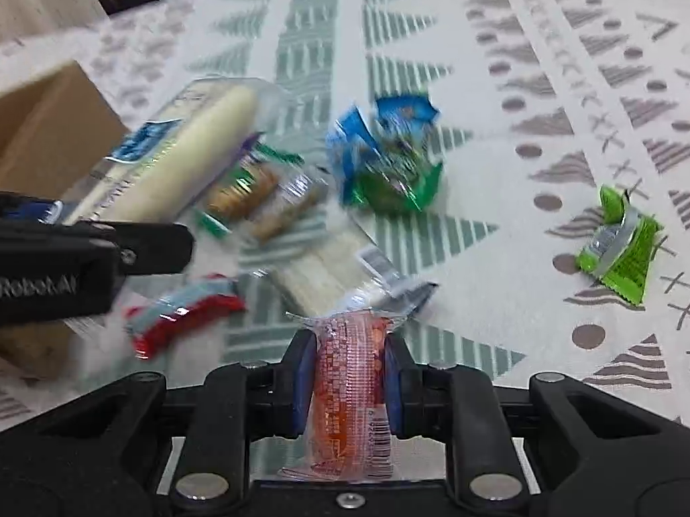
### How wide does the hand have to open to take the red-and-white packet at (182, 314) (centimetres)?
2.6 cm.

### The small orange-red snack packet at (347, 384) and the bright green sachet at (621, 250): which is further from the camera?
The bright green sachet.

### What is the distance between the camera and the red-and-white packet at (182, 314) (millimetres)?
266 mm.

